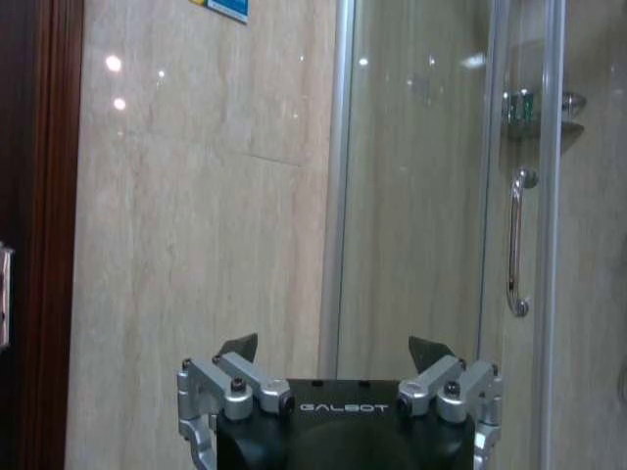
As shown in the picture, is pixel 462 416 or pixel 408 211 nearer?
pixel 462 416

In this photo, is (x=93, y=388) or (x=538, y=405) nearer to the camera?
(x=538, y=405)

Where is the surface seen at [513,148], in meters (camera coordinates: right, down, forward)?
(0.275, -0.094, 0.447)

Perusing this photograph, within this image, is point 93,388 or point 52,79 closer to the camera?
point 52,79

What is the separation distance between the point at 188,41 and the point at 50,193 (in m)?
0.301

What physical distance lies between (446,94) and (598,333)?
855mm

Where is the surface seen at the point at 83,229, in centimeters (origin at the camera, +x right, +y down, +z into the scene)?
(-38.6, -0.9, 51.6)

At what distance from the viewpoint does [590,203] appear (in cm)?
99.3

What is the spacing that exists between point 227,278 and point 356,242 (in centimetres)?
27.9

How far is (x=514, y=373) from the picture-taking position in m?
0.430

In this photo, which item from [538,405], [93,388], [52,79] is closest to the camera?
[538,405]

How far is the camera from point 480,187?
0.472 meters

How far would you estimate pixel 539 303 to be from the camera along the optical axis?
421 millimetres

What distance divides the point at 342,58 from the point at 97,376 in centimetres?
69.4

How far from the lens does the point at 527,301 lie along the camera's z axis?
1.387 feet

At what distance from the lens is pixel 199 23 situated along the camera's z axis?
601 millimetres

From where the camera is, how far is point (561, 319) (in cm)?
101.4

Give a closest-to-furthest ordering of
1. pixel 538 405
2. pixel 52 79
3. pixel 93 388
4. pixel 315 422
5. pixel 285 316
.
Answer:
pixel 315 422, pixel 538 405, pixel 52 79, pixel 93 388, pixel 285 316

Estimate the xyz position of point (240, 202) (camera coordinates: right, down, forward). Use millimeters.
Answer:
(-160, -53, 648)

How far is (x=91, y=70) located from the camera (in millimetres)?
517

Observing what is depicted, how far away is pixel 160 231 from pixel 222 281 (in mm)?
135

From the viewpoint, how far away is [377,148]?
66.6 centimetres

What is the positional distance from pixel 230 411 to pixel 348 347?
0.604m
